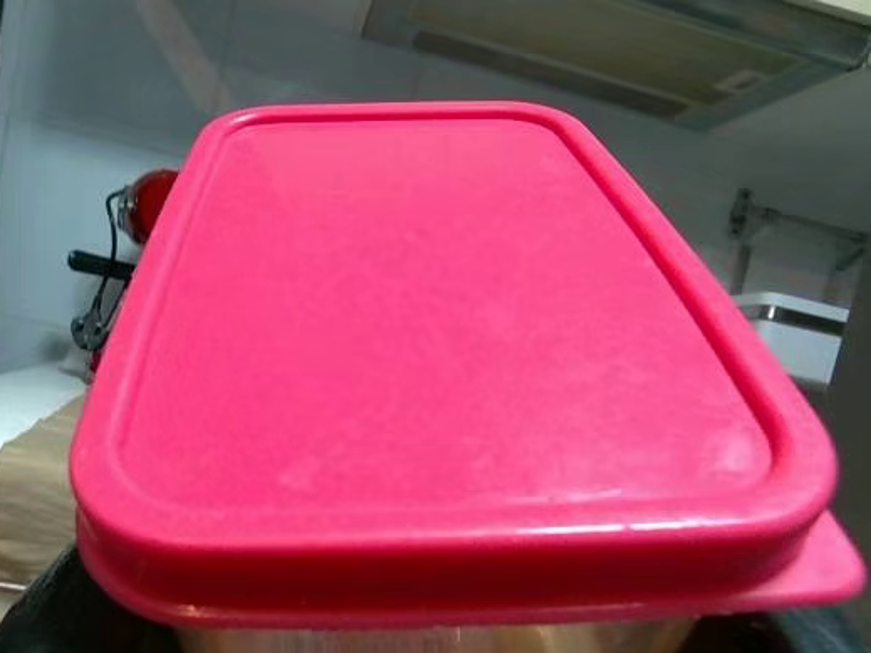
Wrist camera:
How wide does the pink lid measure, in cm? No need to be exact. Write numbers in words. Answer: Six centimetres
